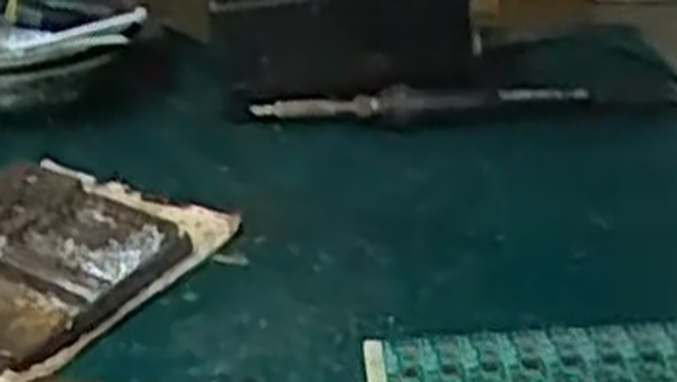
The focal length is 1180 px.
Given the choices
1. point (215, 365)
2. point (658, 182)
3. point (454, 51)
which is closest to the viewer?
point (215, 365)

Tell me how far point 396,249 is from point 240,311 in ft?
0.262

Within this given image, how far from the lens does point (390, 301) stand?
0.494 metres

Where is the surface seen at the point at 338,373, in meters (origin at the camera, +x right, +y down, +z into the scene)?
(0.000, 0.070, 0.454)

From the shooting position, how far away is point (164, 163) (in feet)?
1.977

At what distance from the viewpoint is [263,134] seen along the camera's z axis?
0.649 metres

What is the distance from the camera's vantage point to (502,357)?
354mm

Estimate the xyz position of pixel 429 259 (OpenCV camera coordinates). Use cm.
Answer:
(4.0, 3.0, 52.6)

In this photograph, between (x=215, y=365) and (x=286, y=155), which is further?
(x=286, y=155)

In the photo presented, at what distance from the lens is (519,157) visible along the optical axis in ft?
2.009

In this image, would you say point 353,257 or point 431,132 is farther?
point 431,132

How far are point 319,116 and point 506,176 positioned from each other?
4.61 inches

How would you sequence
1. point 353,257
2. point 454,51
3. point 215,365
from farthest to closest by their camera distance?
point 454,51 → point 353,257 → point 215,365

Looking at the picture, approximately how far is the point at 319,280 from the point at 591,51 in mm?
249

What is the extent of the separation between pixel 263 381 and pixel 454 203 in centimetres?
16.5

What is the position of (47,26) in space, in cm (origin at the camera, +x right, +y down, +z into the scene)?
(-16.4, -9.3, 66.7)

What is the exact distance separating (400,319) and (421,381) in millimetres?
134

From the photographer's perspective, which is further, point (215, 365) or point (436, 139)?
point (436, 139)

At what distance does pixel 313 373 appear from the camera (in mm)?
453

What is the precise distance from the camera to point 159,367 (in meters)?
0.455

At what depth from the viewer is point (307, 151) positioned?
62.5cm

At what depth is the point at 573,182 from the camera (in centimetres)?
58.9

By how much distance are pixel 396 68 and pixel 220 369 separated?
267mm
